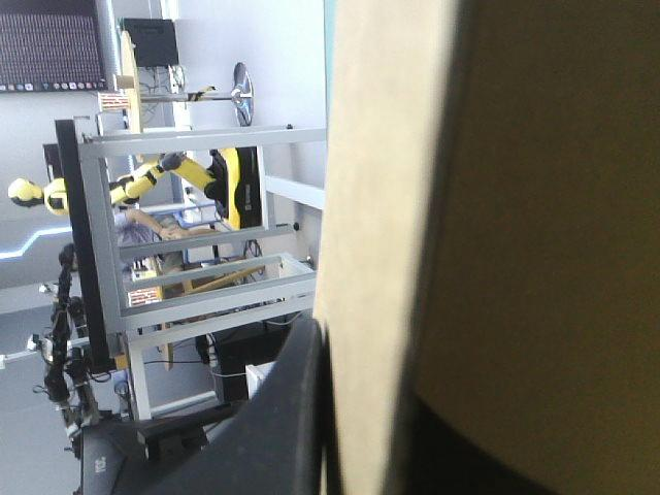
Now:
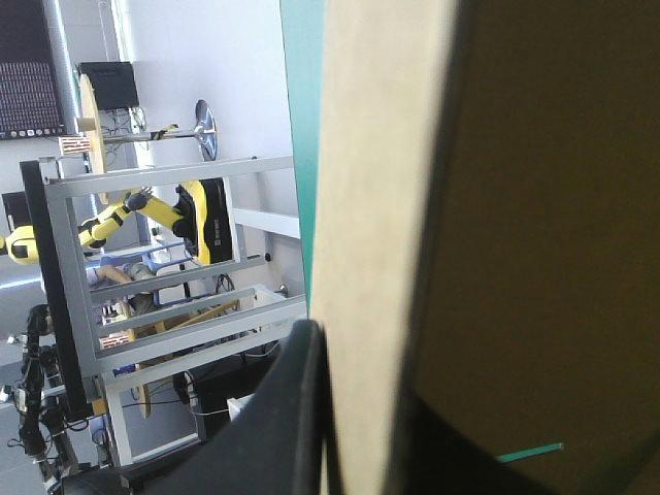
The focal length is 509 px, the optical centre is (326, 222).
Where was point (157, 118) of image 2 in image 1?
[196, 77]
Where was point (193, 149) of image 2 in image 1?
[229, 112]
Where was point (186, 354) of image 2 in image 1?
[209, 317]
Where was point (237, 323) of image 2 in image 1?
[261, 292]
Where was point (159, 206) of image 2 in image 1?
[192, 168]
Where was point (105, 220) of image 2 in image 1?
[139, 178]
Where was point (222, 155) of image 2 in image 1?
[257, 120]
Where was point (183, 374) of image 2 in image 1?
[205, 337]
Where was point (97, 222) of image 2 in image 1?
[131, 179]
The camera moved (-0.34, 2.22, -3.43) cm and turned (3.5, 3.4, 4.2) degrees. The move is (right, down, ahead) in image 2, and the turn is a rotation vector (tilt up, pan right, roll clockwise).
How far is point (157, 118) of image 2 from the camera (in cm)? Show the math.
In image 1: (196, 77)
Lens distortion: small
Corrected for the turn = (196, 77) rotated by (-3.5, -3.4, -4.2) degrees = (156, 119)
Shift in x = 156 - 157 = -1 px, too small to triangulate
Estimated depth ≈ 475.8 cm
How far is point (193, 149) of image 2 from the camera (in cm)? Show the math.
In image 1: (229, 112)
Lens distortion: small
Corrected for the turn = (229, 112) rotated by (-3.5, -3.4, -4.2) degrees = (192, 151)
Shift in y = 151 - 149 = 2 px, too small to triangulate
Estimated depth ≈ 378.4 cm
